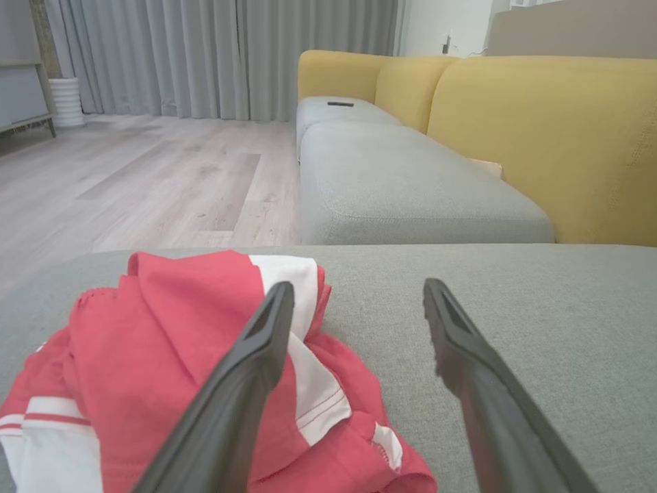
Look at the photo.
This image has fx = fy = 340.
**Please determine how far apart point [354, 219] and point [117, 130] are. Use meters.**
about 2.91 meters

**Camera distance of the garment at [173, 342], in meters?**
about 0.16 meters

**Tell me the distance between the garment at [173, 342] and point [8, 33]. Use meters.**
about 3.51 meters

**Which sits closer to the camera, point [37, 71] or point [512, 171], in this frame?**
point [512, 171]

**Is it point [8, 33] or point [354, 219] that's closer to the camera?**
point [354, 219]

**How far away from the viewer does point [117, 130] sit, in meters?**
about 2.83 meters

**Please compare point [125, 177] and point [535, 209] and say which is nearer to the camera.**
point [535, 209]

